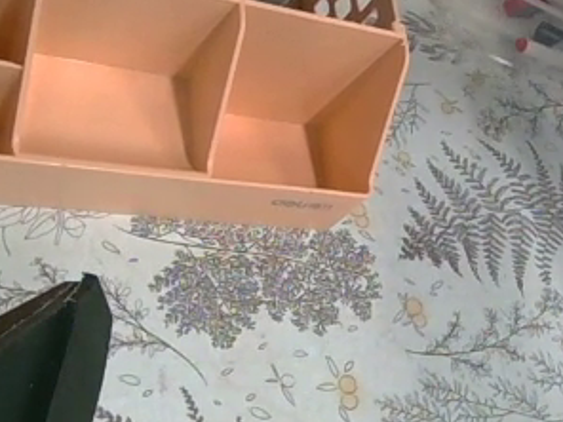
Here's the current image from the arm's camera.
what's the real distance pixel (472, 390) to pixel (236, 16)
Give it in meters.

0.23 meters

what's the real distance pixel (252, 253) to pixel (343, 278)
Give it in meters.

0.05 meters

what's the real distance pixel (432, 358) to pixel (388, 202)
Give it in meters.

0.09 meters

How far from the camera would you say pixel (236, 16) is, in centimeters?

34 centimeters

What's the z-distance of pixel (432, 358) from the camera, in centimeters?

42 centimeters

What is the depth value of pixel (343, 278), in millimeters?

415 millimeters

